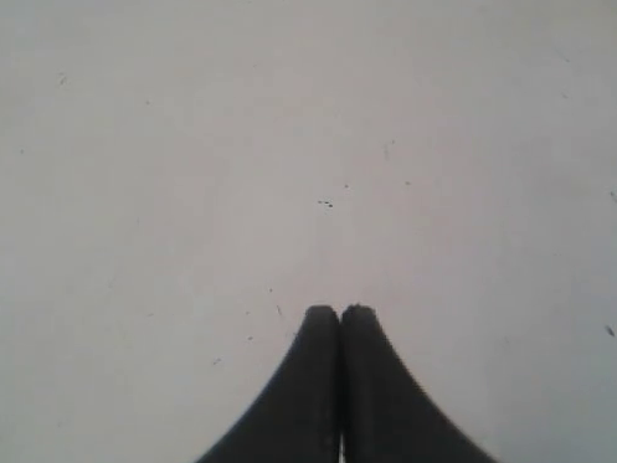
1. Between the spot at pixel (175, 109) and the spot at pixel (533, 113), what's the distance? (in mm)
207 millimetres.
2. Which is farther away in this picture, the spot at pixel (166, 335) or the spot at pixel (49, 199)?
The spot at pixel (49, 199).
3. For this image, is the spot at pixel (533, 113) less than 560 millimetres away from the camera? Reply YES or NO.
YES.
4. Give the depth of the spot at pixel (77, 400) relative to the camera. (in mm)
248 millimetres.
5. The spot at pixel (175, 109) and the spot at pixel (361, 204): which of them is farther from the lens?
The spot at pixel (175, 109).
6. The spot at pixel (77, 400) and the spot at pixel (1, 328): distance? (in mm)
58 millimetres.
